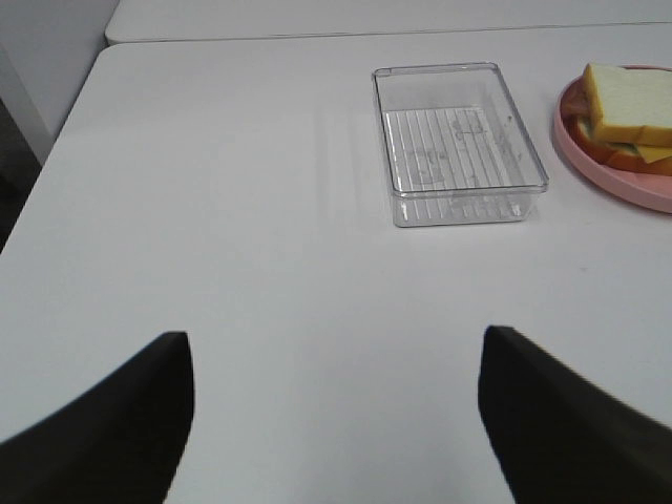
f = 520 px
The forward offset of the plate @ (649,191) from the gripper's fingertips along the gripper's axis is 337 millimeters.
The lateral correction needed for the plate is to the right.
